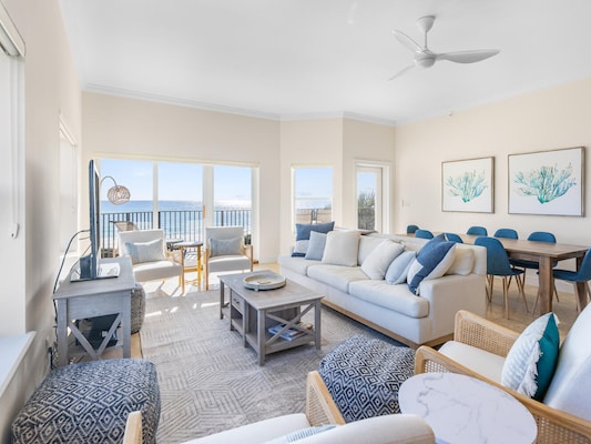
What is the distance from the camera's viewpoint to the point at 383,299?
2763 millimetres

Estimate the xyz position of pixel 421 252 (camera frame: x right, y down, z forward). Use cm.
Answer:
(111, 27, 276)

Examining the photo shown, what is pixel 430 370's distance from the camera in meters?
1.47

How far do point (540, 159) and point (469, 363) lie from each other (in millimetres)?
4185

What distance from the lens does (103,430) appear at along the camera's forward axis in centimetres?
125

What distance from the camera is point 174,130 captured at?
17.7 ft

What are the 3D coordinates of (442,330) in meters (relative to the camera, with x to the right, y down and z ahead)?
(1.22, 0.90, 2.62)

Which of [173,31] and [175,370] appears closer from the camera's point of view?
[175,370]

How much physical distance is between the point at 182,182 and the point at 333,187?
2738 millimetres

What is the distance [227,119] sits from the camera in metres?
5.84

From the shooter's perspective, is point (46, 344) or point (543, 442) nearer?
point (543, 442)

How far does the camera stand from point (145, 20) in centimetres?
313

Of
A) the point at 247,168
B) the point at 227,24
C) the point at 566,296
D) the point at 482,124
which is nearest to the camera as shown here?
the point at 227,24

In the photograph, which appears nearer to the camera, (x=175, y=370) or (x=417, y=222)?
(x=175, y=370)

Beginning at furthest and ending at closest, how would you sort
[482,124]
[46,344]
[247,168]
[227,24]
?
[247,168] > [482,124] > [227,24] > [46,344]

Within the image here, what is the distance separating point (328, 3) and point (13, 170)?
2557 millimetres

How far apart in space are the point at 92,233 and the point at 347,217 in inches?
183

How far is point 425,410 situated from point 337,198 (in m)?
5.22

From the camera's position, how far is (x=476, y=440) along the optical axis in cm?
94

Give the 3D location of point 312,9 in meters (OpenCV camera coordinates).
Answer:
(0.15, -1.86, 2.83)

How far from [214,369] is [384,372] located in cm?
140

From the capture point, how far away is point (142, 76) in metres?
4.45

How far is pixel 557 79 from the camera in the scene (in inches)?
165
